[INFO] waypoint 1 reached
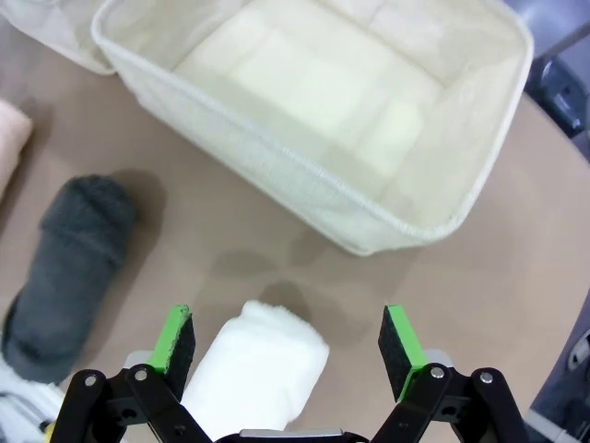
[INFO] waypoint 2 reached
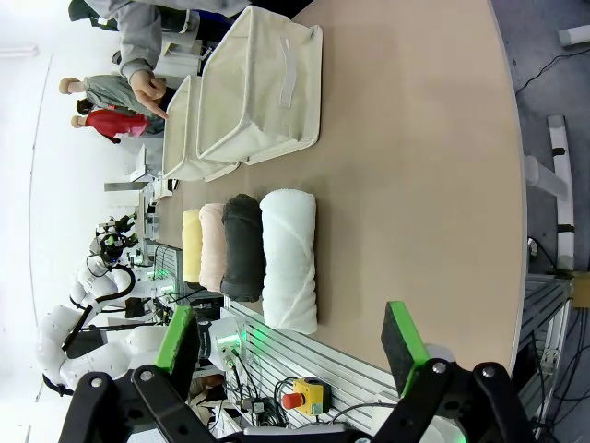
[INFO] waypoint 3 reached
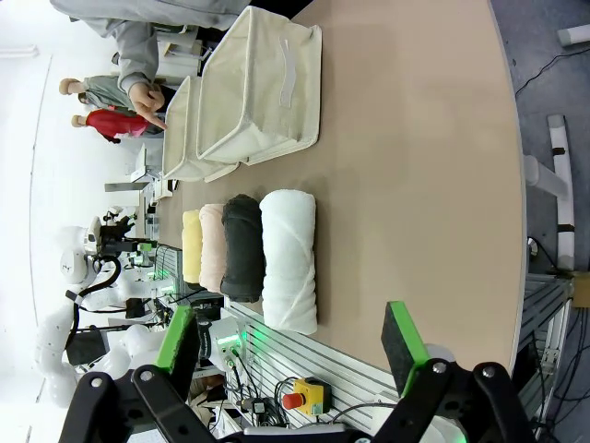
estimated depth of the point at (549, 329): 0.742 meters.
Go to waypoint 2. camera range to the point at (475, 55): 0.282 meters.
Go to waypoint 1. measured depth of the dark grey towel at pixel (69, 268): 0.213 meters.
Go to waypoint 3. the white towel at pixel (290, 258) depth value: 0.475 meters.
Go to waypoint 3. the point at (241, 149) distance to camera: 0.569 meters.
